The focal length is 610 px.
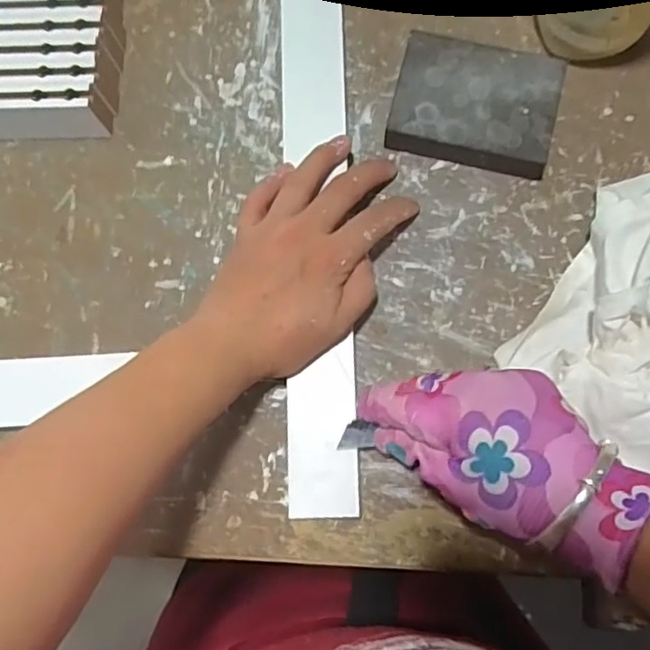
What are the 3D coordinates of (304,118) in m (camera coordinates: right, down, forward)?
(-0.013, -0.131, 0.384)

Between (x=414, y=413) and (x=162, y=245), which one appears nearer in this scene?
(x=414, y=413)

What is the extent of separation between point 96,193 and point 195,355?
0.162m

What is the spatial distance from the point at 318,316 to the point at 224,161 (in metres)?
0.138

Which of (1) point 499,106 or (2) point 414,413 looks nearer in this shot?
(2) point 414,413

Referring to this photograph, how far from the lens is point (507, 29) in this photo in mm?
407

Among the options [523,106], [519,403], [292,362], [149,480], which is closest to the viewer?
[149,480]

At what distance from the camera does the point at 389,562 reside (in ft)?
1.150

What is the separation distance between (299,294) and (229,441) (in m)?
0.103

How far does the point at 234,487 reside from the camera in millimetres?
363

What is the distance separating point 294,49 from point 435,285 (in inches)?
6.99

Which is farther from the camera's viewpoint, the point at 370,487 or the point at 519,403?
the point at 370,487

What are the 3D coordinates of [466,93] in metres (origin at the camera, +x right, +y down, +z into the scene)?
(0.087, -0.142, 0.373)

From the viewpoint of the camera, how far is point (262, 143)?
400mm

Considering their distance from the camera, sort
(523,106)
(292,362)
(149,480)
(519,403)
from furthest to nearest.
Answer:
1. (523,106)
2. (292,362)
3. (519,403)
4. (149,480)

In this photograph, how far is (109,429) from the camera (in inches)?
10.18

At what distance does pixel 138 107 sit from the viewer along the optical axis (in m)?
0.408

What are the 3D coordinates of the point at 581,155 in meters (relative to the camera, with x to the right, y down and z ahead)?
(0.165, -0.109, 0.390)

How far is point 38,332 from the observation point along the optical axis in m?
0.384

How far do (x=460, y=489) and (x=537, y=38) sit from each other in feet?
0.987

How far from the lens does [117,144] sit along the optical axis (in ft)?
1.326

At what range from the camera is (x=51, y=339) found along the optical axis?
0.383m

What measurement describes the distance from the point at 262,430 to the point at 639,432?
210mm
